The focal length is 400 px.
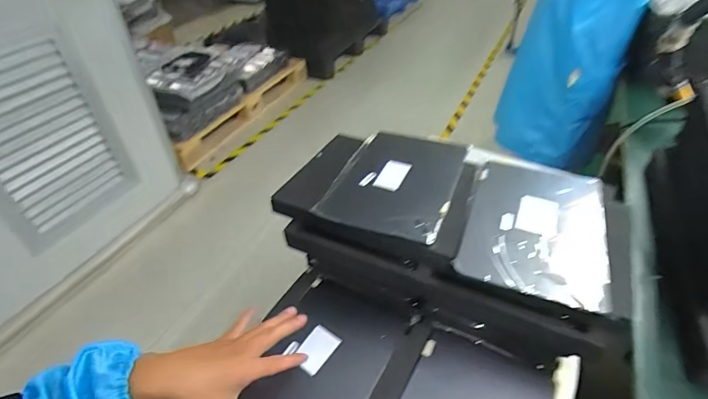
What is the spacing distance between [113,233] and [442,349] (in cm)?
137.0

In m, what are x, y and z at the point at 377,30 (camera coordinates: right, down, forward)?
(0.159, -1.138, 2.670)

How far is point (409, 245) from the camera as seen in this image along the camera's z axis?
520mm

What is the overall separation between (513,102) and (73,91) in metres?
1.33

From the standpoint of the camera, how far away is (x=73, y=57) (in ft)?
3.81

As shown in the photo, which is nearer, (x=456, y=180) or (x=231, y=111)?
(x=456, y=180)

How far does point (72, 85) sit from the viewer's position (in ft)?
3.96

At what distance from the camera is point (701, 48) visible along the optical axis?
0.81 metres

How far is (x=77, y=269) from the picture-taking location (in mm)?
1380

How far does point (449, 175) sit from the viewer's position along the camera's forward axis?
1.992ft

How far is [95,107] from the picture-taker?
1.26m

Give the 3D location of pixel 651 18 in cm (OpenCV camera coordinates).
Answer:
(64.1, -39.0, 85.4)

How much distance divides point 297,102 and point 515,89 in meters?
1.42

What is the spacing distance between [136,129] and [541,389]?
142.7 centimetres

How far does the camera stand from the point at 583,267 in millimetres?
467

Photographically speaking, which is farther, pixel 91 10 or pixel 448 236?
pixel 91 10

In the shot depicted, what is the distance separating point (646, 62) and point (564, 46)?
19.3cm

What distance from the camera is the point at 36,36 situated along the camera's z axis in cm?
110.6

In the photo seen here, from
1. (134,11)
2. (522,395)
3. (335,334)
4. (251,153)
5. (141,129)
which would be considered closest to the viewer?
(522,395)

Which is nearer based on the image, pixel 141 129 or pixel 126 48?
pixel 126 48

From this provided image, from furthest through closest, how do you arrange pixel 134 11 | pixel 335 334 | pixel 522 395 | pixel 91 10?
1. pixel 134 11
2. pixel 91 10
3. pixel 335 334
4. pixel 522 395

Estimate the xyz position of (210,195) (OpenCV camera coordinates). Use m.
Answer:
(-0.642, -0.018, 1.770)

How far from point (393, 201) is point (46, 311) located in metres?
1.34
